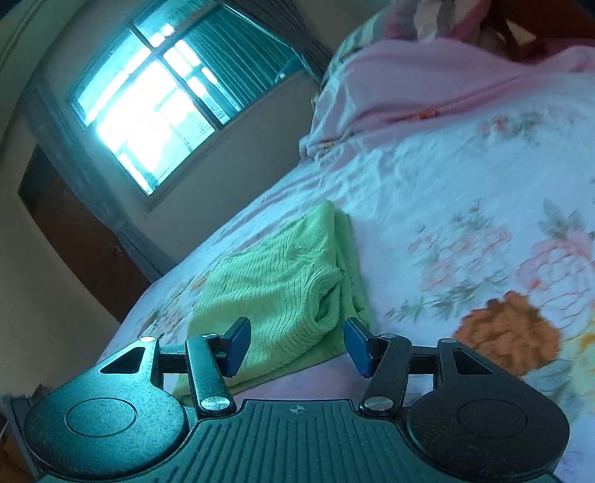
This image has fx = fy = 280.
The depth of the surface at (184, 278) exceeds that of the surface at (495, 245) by 67.2 cm.
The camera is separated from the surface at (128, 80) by 145.8 cm.
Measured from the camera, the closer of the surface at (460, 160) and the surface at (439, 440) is the surface at (439, 440).
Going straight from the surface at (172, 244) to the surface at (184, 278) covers 124.8 cm.
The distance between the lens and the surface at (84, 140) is 155.2 cm.
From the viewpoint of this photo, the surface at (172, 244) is 192.2 cm away.
